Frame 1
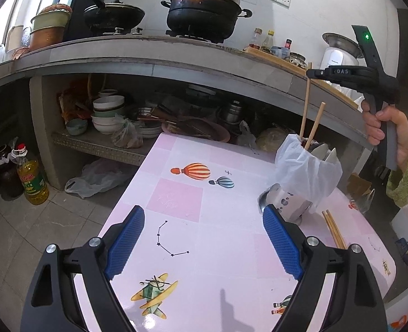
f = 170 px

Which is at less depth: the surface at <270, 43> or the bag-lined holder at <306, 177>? The bag-lined holder at <306, 177>
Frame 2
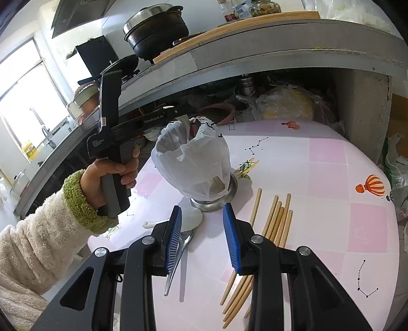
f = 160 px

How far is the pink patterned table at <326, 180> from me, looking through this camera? 261 mm
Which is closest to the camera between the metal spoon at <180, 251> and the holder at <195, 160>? The holder
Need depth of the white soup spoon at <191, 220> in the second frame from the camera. 333 mm
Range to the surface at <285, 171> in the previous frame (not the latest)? 268 mm
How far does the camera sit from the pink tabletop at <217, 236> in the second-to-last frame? 274 mm
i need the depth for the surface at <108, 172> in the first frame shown 890 mm
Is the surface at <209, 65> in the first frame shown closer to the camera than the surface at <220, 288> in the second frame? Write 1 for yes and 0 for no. 0
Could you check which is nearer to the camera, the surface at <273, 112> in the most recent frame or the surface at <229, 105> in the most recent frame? The surface at <273, 112> in the most recent frame
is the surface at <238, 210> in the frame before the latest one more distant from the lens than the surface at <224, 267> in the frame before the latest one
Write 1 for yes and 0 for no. 1
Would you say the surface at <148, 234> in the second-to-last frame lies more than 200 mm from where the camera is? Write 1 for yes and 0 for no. 1
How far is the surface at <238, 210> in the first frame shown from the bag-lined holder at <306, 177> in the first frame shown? 151 mm
